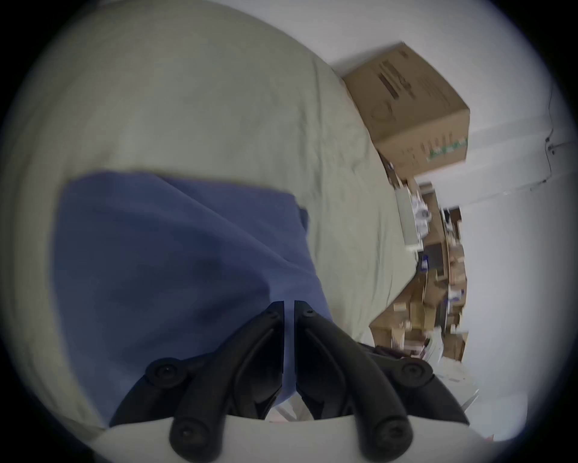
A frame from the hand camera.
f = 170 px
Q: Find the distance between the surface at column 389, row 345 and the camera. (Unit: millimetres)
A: Around 1031 millimetres.
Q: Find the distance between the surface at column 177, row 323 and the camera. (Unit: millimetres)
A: Around 95 millimetres.
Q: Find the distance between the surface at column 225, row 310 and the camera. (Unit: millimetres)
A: Around 123 millimetres.
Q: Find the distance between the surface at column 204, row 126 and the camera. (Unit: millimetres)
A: Around 145 millimetres.
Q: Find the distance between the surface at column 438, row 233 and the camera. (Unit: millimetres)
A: Around 1182 millimetres.
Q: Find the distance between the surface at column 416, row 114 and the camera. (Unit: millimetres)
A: Around 463 millimetres.
